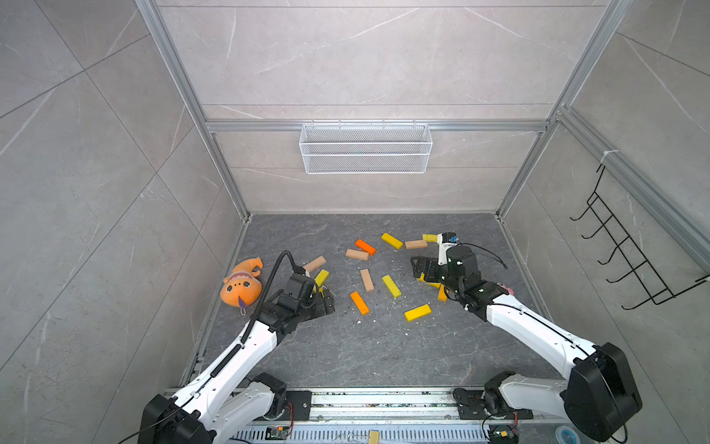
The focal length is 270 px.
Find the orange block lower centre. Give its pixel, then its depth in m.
(361, 305), 0.937 m
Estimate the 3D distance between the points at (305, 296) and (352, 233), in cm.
55.4
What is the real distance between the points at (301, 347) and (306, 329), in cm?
5.7
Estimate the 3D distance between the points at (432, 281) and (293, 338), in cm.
48.2
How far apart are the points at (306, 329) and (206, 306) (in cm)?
40.0
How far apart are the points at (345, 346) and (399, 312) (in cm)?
21.5
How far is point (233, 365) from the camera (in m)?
0.47
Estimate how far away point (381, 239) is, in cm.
113.1
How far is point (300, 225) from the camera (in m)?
1.19
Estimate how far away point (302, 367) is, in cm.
82.0
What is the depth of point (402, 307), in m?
0.95
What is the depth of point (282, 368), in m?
0.82
